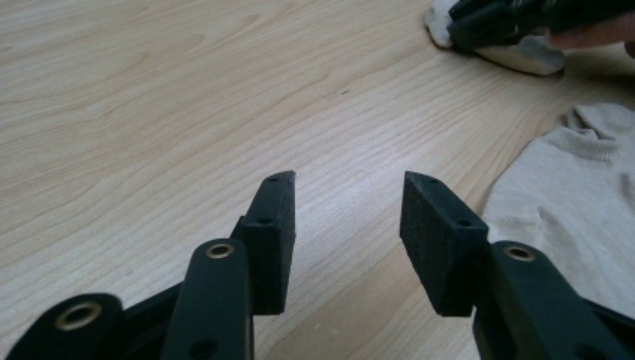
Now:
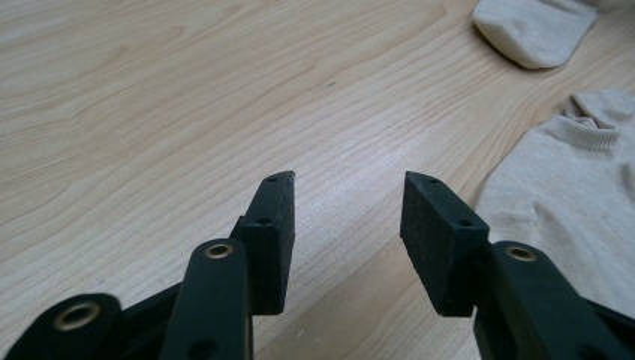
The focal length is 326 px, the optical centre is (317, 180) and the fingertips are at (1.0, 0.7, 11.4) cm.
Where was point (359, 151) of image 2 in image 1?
[372, 156]
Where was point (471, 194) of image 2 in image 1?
[478, 198]
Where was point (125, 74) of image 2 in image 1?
[148, 78]
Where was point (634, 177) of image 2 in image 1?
[632, 186]
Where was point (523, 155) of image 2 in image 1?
[528, 163]
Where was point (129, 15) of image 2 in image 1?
[152, 23]
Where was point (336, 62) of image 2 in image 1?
[349, 71]
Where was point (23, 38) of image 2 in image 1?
[52, 42]
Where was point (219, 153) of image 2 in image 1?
[239, 155]
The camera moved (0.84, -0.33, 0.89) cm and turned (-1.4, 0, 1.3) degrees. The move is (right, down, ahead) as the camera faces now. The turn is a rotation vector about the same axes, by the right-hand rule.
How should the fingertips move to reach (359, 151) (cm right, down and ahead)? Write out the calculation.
Same point in image 1: (372, 156)
Lens distortion: small
Without the rotation = (372, 156) rotated by (1.4, 0, -1.3) degrees = (371, 147)
Disparity in x = 371 - 359 = 12 px
Pixels from centre = 371 - 317 = 54 px
Depth = (focal length * move right - pixels from centre * move ahead) / disparity = (326 * 0.84 - 54 * 0.89) / 12 = (273.84 - 48.06) / 12 = 225.78 / 12 = 18.8 cm
Right of the camera = (x - centre x) * depth / focal length = (359 - 317) * 18.8 / 326 = 2.4 cm
Down from the camera = (y - centre y) * depth / focal length = (151 - 180) * 18.8 / 326 = -1.7 cm
Offset = (right, down, depth) - fingertips = (2.4, -1.7, 18.8) - (1.0, 0.7, 11.4) = (1.4, -2.4, 7.4) cm
Would the fingertips close on that exact spot? no
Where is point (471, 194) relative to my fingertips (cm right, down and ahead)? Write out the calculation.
Same point in image 1: (478, 198)
Lens distortion: small
Without the rotation = (478, 198) rotated by (1.4, 0, -1.3) degrees = (478, 186)
Disparity in y = 186 - 194 = -8 px, too small to triangulate
Depth ≈ 16.6 cm
Right of the camera = (x - centre x) * depth / focal length = (471 - 317) * 16.6 / 326 = 7.8 cm
Down from the camera = (y - centre y) * depth / focal length = (194 - 180) * 16.6 / 326 = 0.7 cm
Offset = (right, down, depth) - fingertips = (7.8, 0.7, 16.6) - (1.0, 0.7, 11.4) = (6.8, 0.0, 5.2) cm
Would the fingertips close on that exact spot? no
